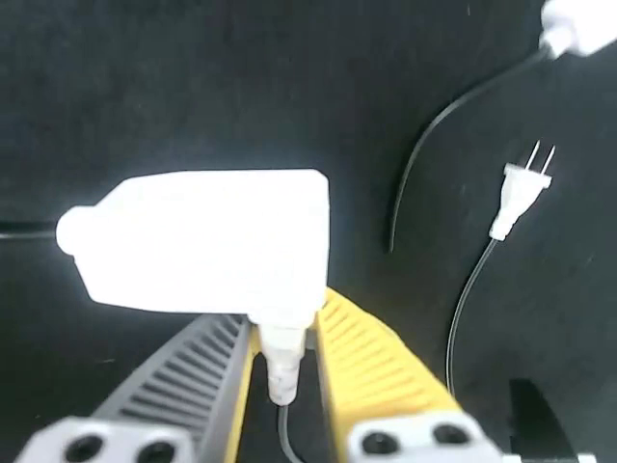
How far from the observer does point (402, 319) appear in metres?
0.266

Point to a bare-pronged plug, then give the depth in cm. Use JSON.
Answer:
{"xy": [520, 192], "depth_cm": 26.3}

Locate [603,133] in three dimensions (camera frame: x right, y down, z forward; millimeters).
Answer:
(198, -60, 286)

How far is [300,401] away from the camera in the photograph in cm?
25.1

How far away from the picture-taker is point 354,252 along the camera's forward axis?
0.230m

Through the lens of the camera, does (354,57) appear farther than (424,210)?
No

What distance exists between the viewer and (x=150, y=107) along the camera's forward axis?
16.2 centimetres

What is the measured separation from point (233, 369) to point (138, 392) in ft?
0.065

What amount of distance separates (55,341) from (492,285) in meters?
0.254

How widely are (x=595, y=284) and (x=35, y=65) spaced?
0.397 m

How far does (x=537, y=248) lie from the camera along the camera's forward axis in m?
0.300

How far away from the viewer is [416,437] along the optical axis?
73 millimetres

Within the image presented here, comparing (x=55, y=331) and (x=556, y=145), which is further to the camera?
(x=556, y=145)

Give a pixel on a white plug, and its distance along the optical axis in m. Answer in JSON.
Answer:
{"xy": [281, 362], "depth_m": 0.119}

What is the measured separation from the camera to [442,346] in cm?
29.3

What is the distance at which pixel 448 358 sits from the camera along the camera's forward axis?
0.986 feet

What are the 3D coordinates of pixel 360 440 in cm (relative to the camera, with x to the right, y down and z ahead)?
(1.0, 3.6, 7.3)

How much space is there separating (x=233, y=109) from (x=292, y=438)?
0.626 ft

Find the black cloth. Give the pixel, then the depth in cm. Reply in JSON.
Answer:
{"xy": [192, 76], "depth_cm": 16.5}

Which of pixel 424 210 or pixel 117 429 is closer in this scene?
pixel 117 429

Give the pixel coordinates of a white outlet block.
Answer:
(202,242)
